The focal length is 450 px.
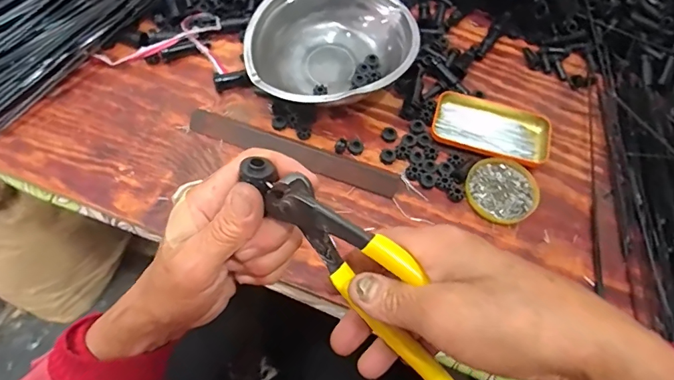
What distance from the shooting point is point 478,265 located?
204 millimetres

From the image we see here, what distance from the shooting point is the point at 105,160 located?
54.1 centimetres

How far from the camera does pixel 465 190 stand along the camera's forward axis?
53.5 cm

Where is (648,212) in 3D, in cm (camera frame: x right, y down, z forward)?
(36.5, 2.6, 52.9)

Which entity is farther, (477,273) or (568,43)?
(568,43)

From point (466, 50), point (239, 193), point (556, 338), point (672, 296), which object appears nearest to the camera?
point (556, 338)

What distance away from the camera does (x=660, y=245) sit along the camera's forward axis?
510 mm

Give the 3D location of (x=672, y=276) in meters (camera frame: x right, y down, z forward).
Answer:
(0.366, 0.095, 0.494)

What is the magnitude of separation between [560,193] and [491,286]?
414 millimetres

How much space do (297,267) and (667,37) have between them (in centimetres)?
62.9

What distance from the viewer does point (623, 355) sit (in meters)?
0.173

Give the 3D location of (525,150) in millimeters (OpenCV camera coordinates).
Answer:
(240, -50, 576)

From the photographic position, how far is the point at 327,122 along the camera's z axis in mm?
588

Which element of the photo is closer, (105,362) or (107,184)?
(105,362)

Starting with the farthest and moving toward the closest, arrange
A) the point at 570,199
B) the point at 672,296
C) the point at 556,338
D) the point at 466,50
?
1. the point at 466,50
2. the point at 570,199
3. the point at 672,296
4. the point at 556,338

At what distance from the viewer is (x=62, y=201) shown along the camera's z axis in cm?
55.2

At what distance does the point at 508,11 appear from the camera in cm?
68.4

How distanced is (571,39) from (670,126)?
0.191 metres

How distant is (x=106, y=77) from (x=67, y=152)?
134mm

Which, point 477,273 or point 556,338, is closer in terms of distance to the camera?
point 556,338

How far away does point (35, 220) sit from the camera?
0.930 metres

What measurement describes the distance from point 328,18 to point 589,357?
1.769 feet

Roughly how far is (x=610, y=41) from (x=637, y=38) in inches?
1.52
